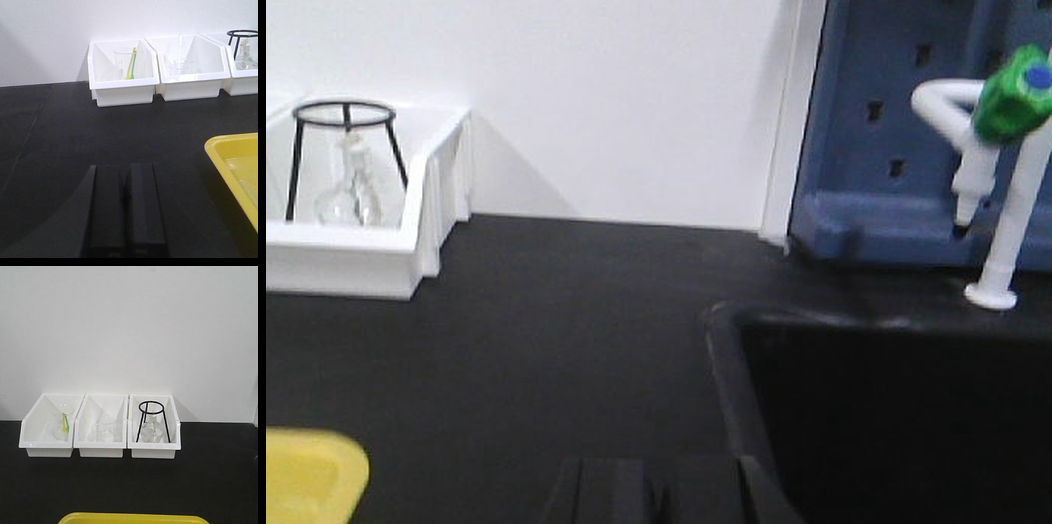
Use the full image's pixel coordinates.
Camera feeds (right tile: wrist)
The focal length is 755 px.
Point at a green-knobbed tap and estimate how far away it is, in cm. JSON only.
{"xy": [1010, 136], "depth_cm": 45.2}
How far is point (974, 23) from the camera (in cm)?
71.5
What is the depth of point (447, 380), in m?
0.527
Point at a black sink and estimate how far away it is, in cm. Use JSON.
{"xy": [931, 427], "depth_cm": 68.8}
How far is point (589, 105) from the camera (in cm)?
77.0
